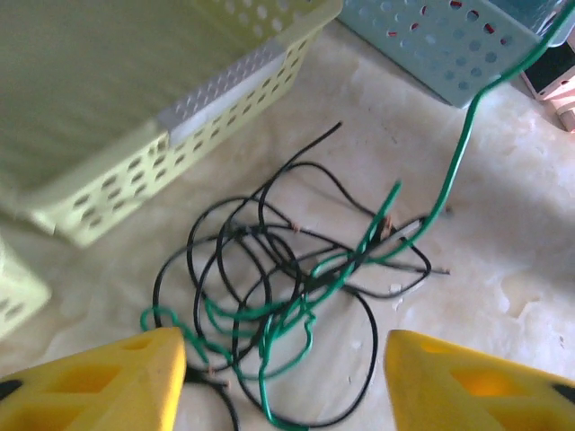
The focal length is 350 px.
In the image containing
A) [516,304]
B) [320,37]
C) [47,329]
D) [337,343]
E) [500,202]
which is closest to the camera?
[47,329]

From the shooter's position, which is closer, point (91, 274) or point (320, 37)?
point (91, 274)

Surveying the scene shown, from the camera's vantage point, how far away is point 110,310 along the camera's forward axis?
19.2 cm

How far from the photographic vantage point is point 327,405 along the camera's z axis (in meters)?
0.198

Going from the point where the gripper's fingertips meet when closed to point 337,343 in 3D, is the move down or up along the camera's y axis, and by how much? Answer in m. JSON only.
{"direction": "down", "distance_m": 0.041}

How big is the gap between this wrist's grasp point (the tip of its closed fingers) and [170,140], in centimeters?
10.3

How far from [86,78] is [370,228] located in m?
0.219

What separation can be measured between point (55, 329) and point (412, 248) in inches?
8.81

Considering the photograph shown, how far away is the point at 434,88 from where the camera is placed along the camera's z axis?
0.309 meters

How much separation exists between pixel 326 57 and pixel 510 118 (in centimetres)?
18.1

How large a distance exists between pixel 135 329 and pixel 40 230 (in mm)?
79

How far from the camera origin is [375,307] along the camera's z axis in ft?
0.743

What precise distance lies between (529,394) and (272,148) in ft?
0.708

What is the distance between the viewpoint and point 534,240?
0.904 feet

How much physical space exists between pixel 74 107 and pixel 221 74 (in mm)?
126

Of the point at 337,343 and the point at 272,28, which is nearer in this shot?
the point at 337,343

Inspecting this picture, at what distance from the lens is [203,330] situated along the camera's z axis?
19.9 centimetres

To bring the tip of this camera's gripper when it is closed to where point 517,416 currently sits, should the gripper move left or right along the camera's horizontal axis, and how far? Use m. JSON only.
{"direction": "right", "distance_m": 0.039}

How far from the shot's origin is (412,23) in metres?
0.279

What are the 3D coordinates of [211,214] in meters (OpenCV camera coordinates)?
(-0.045, -0.003, 0.227)

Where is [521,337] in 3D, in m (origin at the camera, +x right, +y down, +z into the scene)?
(0.165, 0.082, 0.241)

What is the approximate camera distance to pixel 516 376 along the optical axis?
67 mm

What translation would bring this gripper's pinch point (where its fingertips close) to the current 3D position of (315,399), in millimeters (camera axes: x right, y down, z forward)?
(18, 68, 104)

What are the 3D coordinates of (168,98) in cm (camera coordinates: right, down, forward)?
(-8.0, -8.5, 24.9)

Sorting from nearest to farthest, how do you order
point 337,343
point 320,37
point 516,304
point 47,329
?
point 47,329
point 337,343
point 516,304
point 320,37

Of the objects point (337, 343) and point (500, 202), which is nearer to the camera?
point (337, 343)

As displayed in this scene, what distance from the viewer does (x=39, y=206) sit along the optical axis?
0.410ft
